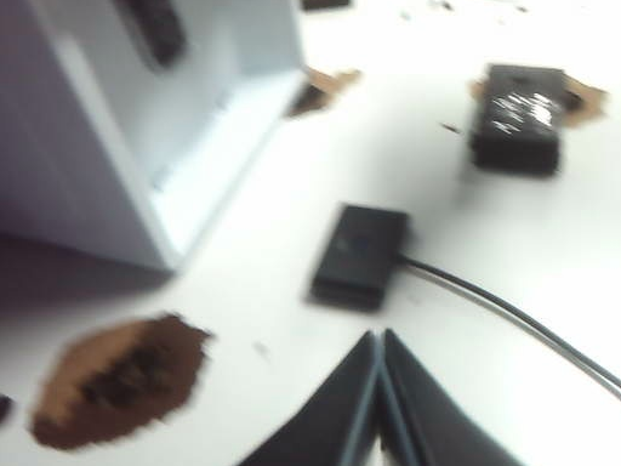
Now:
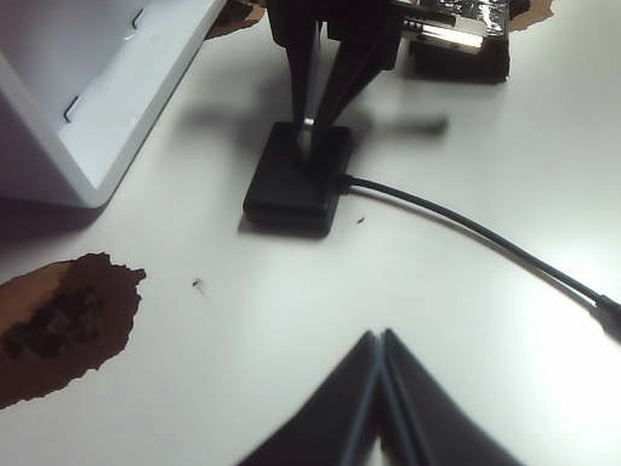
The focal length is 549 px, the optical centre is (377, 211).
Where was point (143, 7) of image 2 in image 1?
[231, 91]
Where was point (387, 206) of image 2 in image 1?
[440, 289]
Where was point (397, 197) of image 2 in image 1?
[449, 280]
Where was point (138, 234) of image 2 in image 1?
[210, 297]
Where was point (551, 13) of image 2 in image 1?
[604, 115]
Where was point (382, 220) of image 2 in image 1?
[434, 302]
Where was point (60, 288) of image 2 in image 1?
[136, 342]
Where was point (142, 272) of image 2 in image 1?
[212, 334]
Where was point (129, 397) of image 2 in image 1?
[189, 452]
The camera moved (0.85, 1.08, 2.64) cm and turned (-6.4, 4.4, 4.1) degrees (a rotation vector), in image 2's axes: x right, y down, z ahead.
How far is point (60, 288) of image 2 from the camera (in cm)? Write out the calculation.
In image 1: (136, 342)
Lens distortion: small
Without the rotation = (136, 342) rotated by (6.4, -4.4, -4.1) degrees = (98, 301)
Parallax in x = 98 - 60 = 38 px
Pixels from centre = 98 - 377 = -279 px
Depth = (focal length * move right - pixels from centre * move ahead) / parallax = (549 * 0.85 - (-279) * 2.64) / 38 = (466.65 - (-736.56)) / 38 = 1203.21 / 38 = 31.7 cm
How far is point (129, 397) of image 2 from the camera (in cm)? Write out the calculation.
In image 1: (189, 452)
Lens distortion: small
Without the rotation = (189, 452) rotated by (6.4, -4.4, -4.1) degrees = (165, 401)
Parallax in x = 165 - 129 = 36 px
Pixels from centre = 165 - 377 = -212 px
Depth = (focal length * move right - pixels from centre * move ahead) / parallax = (549 * 0.85 - (-212) * 2.64) / 36 = (466.65 - (-559.68)) / 36 = 1026.33 / 36 = 28.5 cm
